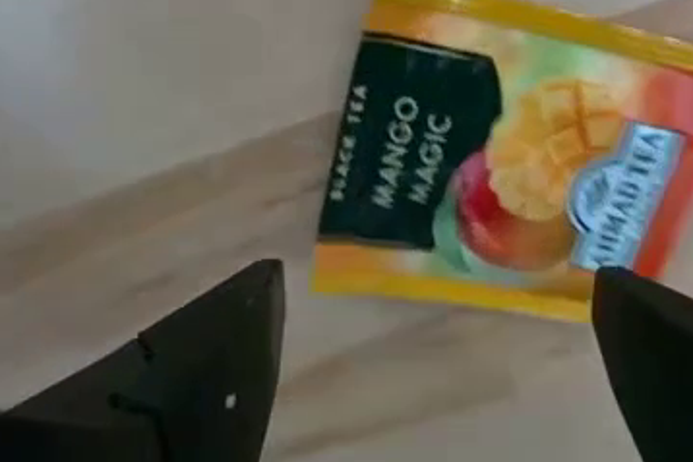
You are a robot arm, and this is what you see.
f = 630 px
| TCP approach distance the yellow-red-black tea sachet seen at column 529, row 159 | 2.4 cm. |
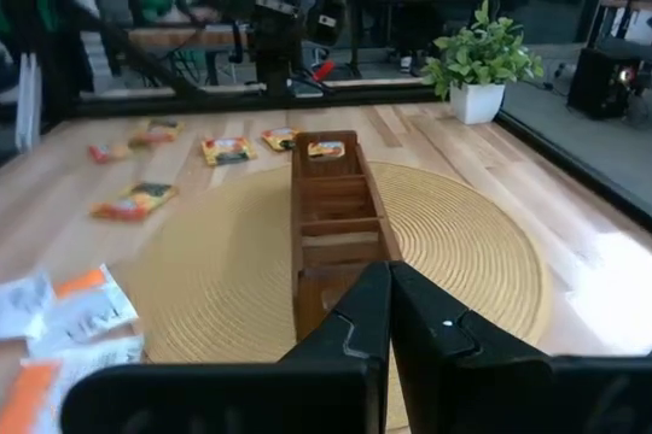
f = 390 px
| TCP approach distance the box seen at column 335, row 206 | 27.3 cm. |
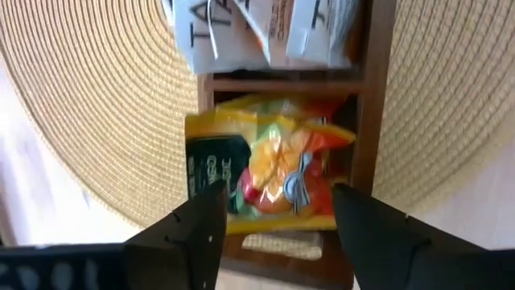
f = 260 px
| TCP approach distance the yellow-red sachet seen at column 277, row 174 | 1.3 cm. |
